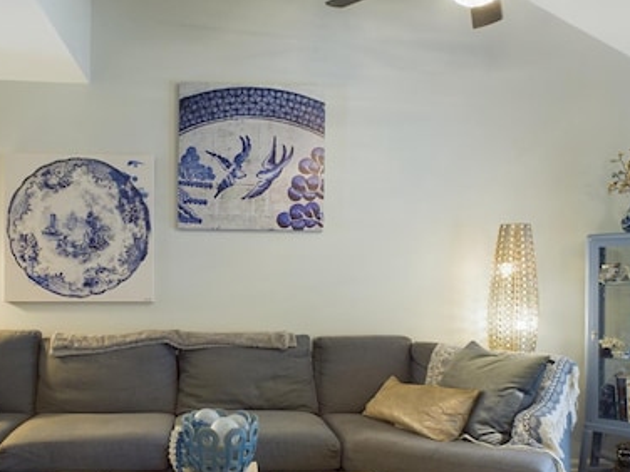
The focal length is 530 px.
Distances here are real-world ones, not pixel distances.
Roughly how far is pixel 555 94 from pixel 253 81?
1.90m

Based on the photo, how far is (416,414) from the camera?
2543mm

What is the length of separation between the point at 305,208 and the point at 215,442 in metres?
1.96

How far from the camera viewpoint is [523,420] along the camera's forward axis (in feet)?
8.03

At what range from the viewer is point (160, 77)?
3217mm

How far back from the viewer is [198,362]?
2876mm

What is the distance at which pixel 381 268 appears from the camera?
3400mm

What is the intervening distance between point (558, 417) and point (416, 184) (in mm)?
1574

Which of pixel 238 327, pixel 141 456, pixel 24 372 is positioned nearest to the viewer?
pixel 141 456

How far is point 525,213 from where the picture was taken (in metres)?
3.56

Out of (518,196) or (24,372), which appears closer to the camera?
(24,372)

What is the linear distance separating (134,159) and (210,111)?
1.80 ft

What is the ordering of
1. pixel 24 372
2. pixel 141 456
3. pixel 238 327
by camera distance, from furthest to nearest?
pixel 238 327 > pixel 24 372 > pixel 141 456

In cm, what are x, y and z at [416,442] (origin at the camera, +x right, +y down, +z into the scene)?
(44, 92, 235)

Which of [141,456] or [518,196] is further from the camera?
[518,196]

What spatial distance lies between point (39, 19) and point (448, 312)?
9.15ft

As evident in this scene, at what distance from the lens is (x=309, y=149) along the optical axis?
3340 millimetres

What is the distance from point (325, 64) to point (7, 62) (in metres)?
1.87

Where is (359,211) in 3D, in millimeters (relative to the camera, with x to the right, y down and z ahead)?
(260, -142, 3398)

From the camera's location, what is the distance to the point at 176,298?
3156 mm

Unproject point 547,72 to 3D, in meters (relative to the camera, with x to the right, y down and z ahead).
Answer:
(1.42, -1.01, 3.64)

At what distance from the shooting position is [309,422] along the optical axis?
2602mm

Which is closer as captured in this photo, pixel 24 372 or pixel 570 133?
pixel 24 372
